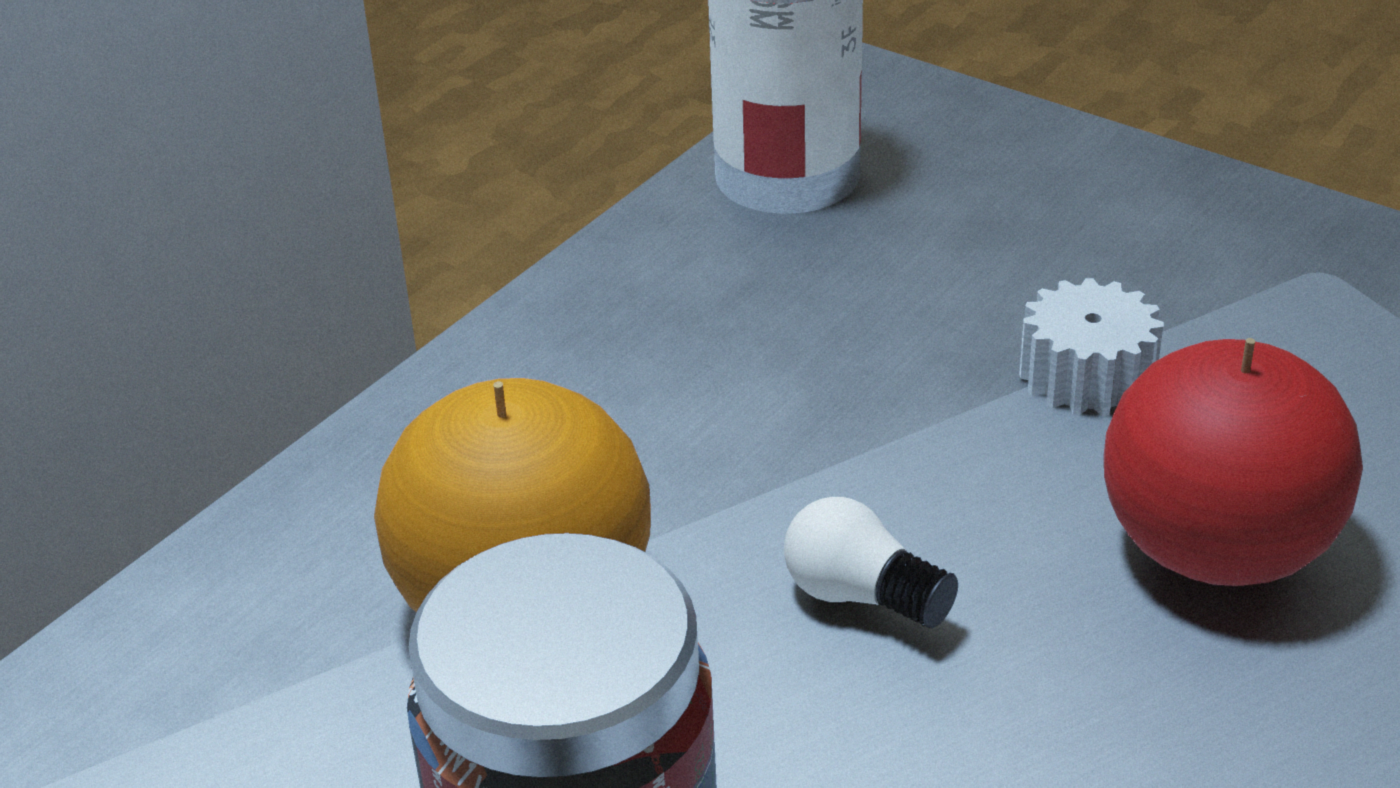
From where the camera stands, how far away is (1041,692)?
0.558 meters

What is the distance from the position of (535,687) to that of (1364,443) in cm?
32.3

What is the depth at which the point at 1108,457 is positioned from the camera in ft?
1.893

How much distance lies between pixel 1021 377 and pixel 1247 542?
0.422 feet

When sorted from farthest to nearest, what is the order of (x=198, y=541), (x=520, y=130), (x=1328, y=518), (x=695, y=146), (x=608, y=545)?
(x=520, y=130), (x=695, y=146), (x=198, y=541), (x=1328, y=518), (x=608, y=545)

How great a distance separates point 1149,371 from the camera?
0.577m

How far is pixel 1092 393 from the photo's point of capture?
64.8cm

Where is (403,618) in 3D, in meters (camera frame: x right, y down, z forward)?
(-0.085, 0.064, 0.591)

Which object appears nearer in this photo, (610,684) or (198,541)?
(610,684)

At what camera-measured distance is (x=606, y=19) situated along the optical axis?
95.10 inches

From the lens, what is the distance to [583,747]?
41.4cm

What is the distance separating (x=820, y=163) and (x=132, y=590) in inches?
11.16

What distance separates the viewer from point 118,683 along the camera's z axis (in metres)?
0.575

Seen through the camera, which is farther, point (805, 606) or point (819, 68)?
point (819, 68)

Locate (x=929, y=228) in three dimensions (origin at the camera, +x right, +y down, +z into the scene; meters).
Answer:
(0.082, -0.059, 0.736)

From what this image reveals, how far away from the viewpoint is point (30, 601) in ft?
3.285

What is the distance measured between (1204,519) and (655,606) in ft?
0.606

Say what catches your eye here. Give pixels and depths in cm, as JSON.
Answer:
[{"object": "jar", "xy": [560, 672], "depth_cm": 42.2}, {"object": "gear", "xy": [1087, 344], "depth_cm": 64.1}]
